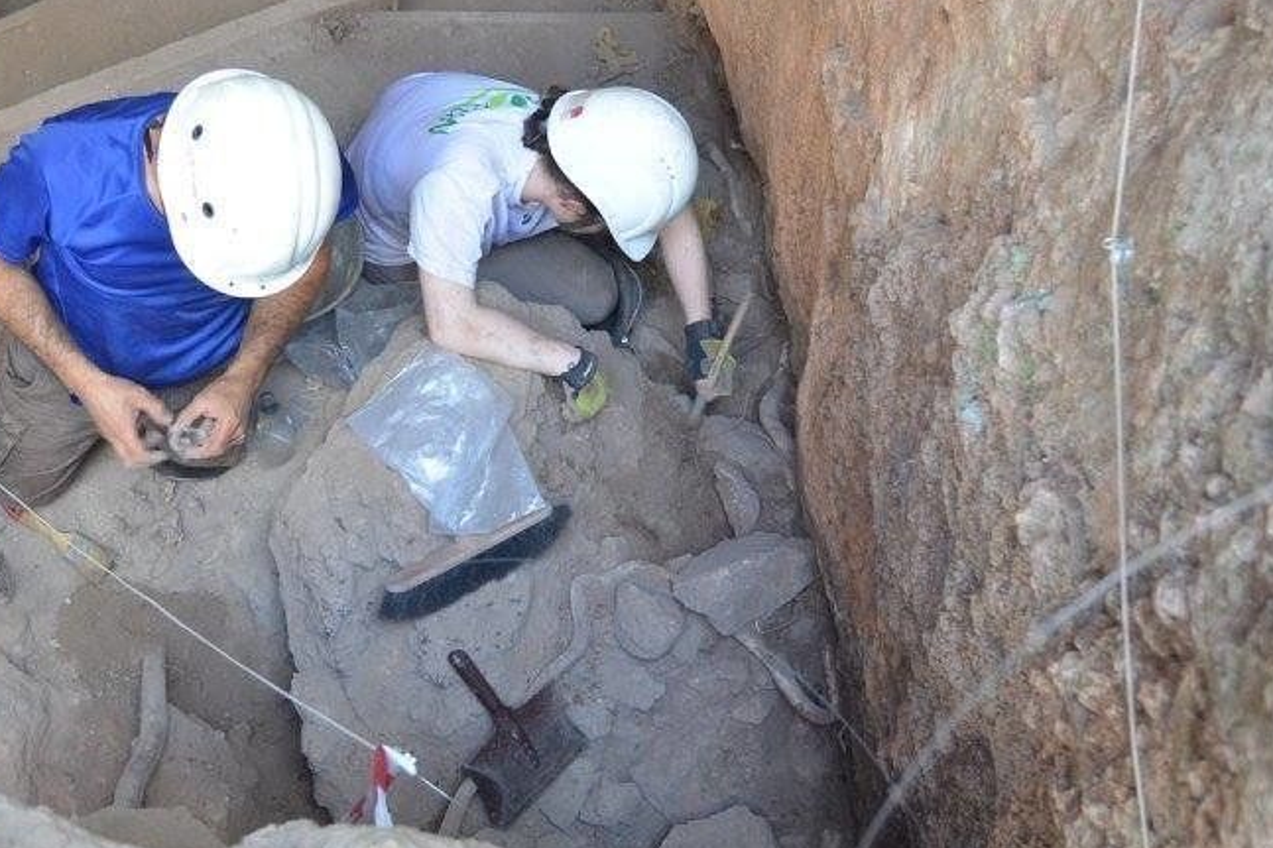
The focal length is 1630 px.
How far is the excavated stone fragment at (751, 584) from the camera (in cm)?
383.2
